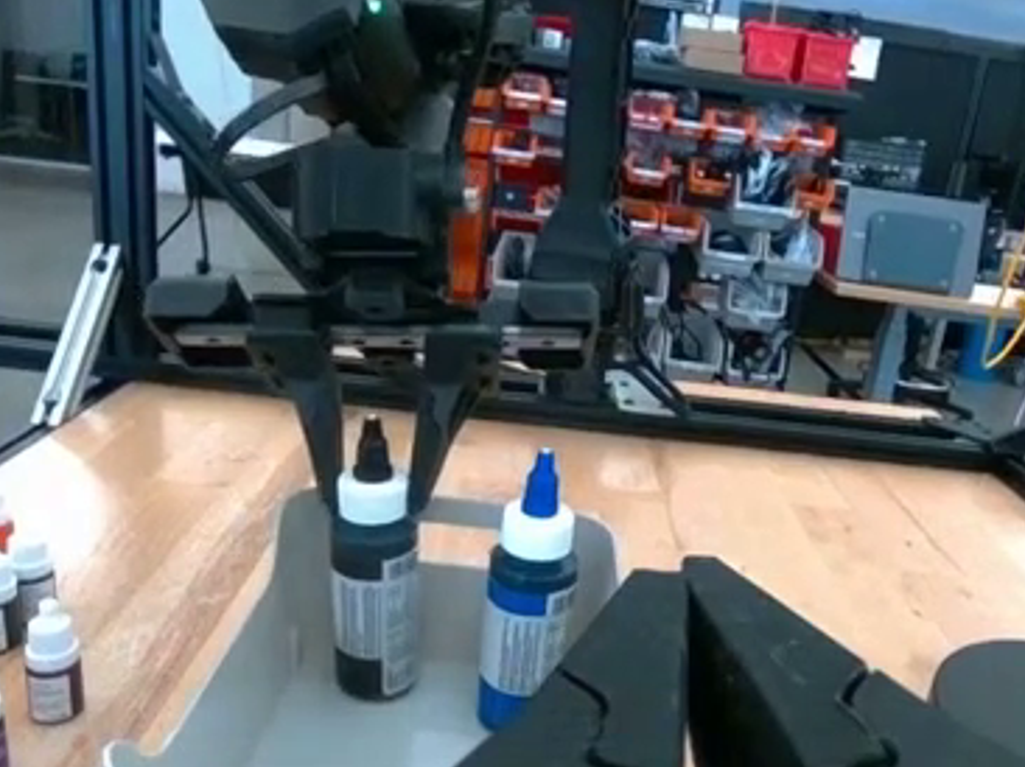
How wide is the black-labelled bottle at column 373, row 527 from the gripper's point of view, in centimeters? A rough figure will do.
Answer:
3 cm
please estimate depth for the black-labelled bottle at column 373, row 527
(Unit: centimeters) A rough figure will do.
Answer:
35 cm
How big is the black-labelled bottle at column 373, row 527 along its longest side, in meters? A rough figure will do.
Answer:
0.12 m
